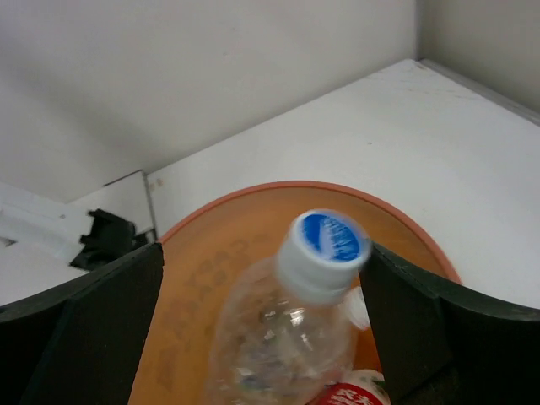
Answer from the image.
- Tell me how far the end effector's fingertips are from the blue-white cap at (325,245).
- Approximately 3.6 cm.
